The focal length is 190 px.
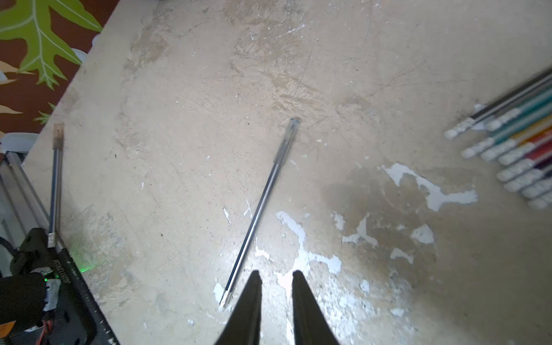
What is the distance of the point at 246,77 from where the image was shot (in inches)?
9.23

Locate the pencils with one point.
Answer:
[513,140]

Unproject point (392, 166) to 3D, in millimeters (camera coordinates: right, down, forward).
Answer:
(102, -4, 168)

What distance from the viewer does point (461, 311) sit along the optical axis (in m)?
0.14

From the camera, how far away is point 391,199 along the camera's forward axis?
0.16 m

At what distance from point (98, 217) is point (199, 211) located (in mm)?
170

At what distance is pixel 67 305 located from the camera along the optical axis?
0.801 ft

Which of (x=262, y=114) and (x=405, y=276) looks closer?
(x=405, y=276)

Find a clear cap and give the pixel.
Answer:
(285,144)

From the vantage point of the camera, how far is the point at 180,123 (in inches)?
10.04

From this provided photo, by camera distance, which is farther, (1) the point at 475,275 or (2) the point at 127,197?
(2) the point at 127,197

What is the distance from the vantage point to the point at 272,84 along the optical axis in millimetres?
222

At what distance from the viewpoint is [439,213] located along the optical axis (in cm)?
15.2

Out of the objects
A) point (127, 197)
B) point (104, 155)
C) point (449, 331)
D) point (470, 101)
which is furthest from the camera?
point (104, 155)

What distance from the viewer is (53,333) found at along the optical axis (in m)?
0.24

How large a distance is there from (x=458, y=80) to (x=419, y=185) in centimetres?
9.1

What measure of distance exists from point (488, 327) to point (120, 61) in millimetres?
523

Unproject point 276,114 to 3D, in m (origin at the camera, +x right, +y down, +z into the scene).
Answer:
(0.002, -0.059, 0.213)

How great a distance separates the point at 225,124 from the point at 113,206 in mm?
192
